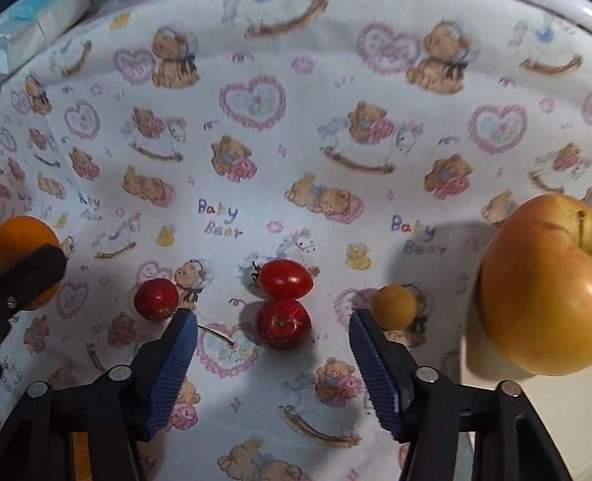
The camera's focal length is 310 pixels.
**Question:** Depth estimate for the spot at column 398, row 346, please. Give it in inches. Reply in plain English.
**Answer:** Looking through the camera, the spot at column 398, row 346 is about 3.6 inches away.

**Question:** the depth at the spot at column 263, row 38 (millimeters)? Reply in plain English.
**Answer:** Measured from the camera, the spot at column 263, row 38 is 116 millimeters away.

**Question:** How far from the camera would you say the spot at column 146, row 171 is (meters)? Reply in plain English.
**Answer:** The distance between the lens and the spot at column 146, row 171 is 0.198 meters.

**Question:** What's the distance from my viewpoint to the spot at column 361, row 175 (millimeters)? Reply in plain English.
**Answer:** The spot at column 361, row 175 has a depth from the camera of 171 millimeters.

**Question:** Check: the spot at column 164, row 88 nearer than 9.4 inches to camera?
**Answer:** yes

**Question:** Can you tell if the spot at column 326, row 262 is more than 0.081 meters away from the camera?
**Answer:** yes

